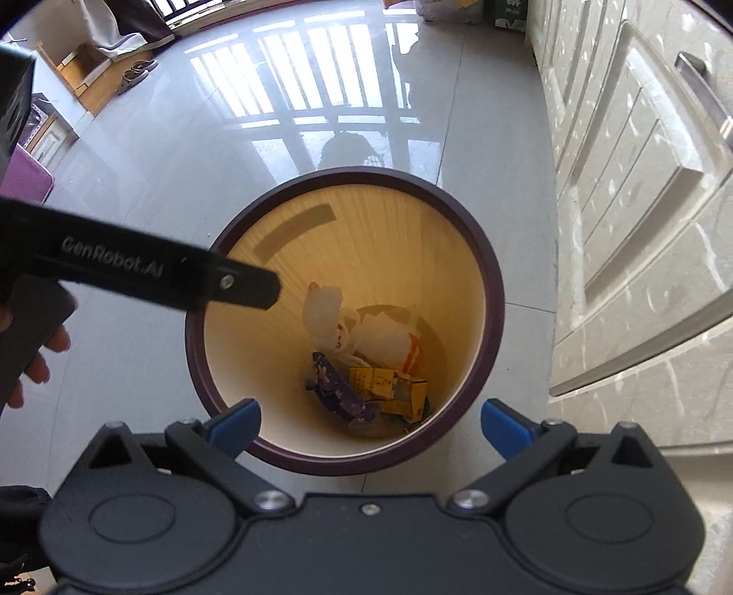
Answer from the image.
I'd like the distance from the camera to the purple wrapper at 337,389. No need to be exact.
Around 16 inches
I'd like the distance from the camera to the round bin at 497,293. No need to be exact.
Around 9 inches
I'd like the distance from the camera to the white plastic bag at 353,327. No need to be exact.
Around 18 inches
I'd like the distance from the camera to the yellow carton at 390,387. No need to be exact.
Around 16 inches
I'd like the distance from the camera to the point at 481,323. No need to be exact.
Around 9 inches
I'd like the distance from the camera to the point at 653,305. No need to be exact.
Around 6 inches
